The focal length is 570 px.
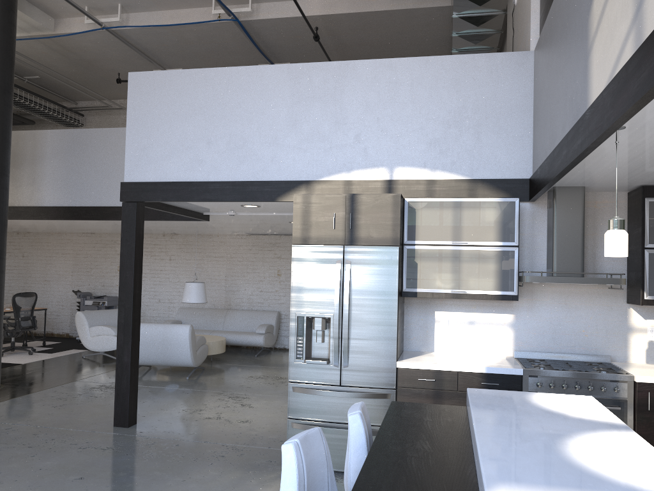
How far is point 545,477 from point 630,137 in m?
1.99

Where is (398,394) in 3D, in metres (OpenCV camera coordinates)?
(0.54, 1.07, 4.33)

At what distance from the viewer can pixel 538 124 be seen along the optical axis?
4552 mm

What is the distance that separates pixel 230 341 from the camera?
409 inches

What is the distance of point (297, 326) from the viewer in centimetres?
449

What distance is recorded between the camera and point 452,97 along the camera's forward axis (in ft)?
16.3

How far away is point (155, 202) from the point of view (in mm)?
6172

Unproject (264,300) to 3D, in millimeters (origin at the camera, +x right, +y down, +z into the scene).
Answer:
(-1255, 937, 11416)

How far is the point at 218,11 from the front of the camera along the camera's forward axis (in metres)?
7.98

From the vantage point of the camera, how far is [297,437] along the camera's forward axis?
2.08 m

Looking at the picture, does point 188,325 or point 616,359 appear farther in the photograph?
point 188,325

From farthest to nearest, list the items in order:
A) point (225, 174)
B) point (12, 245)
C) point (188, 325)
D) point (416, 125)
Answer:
point (12, 245)
point (188, 325)
point (225, 174)
point (416, 125)

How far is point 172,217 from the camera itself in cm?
764

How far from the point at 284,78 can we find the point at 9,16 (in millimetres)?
4274

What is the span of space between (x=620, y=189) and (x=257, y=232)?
23.4ft

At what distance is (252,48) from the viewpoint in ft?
30.4

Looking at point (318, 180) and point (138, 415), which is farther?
point (138, 415)

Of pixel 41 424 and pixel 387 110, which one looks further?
pixel 41 424

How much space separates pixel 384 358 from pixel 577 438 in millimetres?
2297

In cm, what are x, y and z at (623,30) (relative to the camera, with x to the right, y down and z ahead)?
(122, -92, 233)

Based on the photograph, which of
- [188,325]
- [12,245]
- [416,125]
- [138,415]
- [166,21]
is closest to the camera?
[416,125]

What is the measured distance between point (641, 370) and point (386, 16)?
5858 mm

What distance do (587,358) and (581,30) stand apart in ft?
8.67
